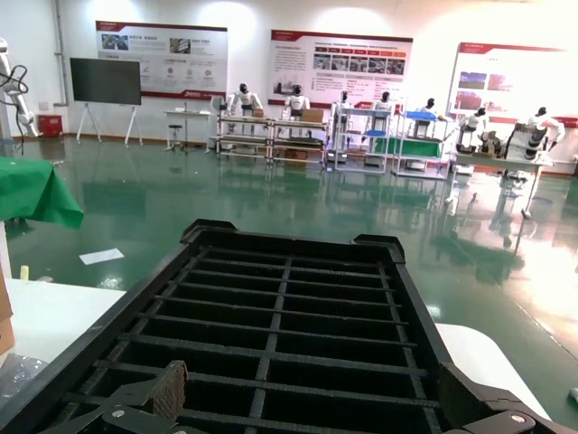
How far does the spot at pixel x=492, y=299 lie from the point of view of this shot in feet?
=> 7.8
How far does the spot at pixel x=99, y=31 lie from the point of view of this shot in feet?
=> 21.0
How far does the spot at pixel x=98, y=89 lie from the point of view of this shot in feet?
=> 20.7
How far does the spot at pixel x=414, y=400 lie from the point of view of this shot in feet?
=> 1.0
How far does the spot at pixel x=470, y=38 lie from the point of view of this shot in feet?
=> 18.9
